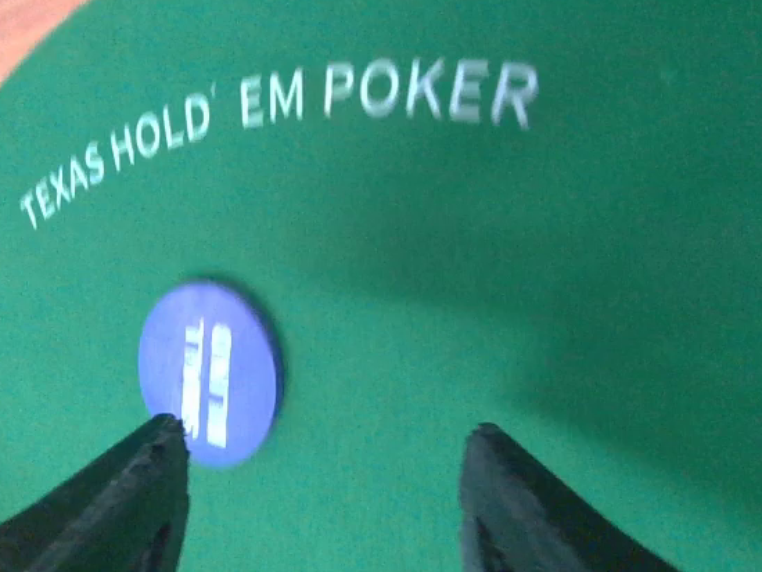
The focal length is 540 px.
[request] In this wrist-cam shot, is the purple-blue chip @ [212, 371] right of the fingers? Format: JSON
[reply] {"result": false}
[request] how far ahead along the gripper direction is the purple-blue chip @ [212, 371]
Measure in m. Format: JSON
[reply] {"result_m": 0.04}
